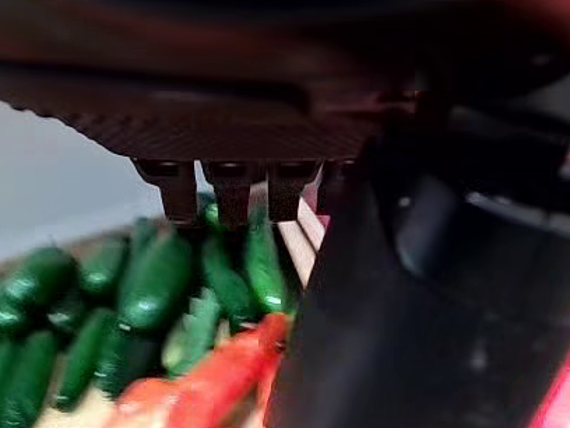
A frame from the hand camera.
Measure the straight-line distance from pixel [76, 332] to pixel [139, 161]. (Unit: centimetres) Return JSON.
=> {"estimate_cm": 28.2}
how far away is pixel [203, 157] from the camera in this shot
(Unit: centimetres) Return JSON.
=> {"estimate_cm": 9.2}
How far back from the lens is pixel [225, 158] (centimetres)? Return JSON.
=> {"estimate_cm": 9.2}
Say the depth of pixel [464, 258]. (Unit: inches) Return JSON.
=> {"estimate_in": 2.0}
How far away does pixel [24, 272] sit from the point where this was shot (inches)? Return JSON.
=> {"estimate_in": 14.5}
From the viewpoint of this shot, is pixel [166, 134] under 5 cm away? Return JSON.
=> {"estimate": false}
